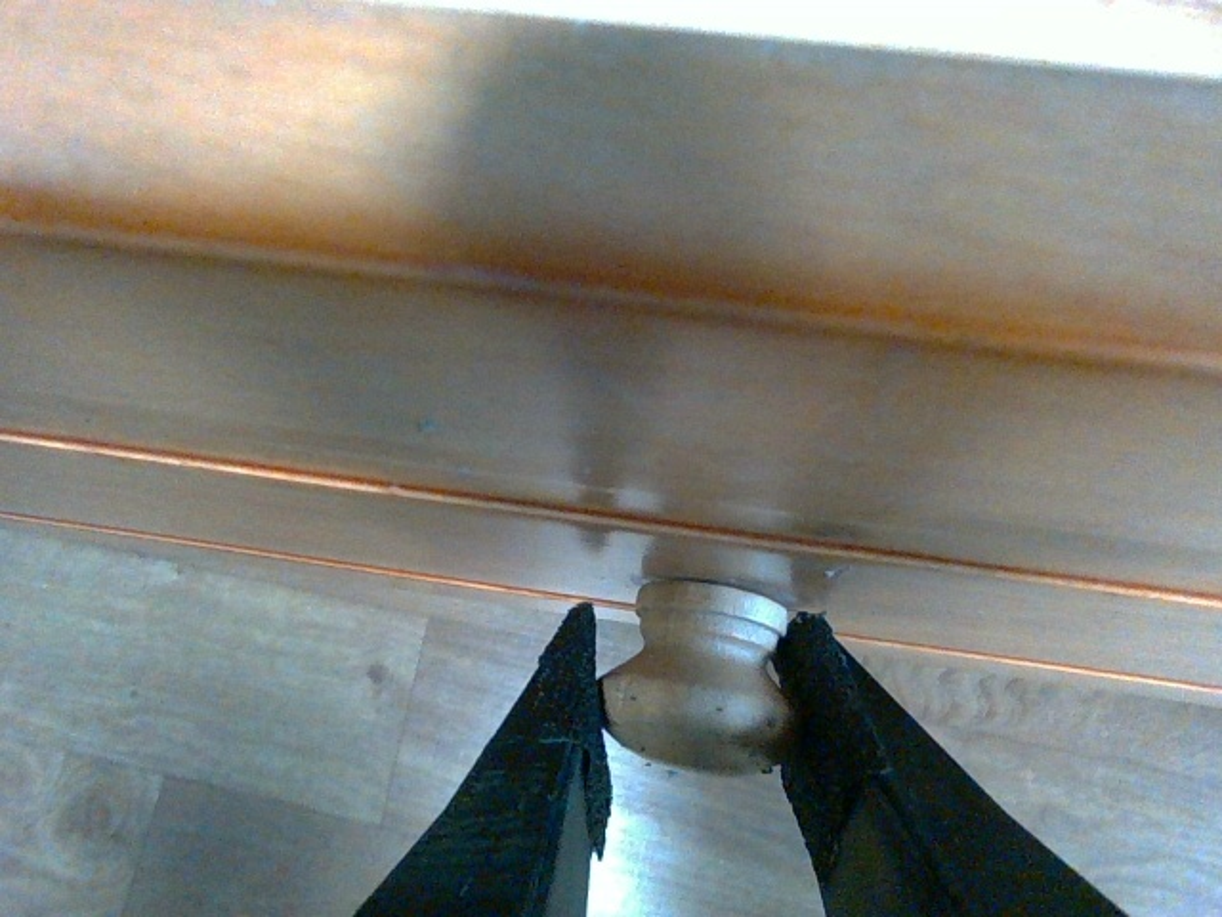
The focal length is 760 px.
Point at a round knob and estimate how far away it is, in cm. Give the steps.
Pixel: (694, 702)
Edge pixels: (689, 766), (709, 582)
Span in pixels = √((709 - 689)² + (766 - 582)²) = 185 px
Real span ≈ 2.0 cm
Depth = focal length · real span / span in pixels = 760 · 2.0 / 185 = 8.2 cm
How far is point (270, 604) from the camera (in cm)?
43.0
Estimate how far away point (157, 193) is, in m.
0.044
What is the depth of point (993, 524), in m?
0.067
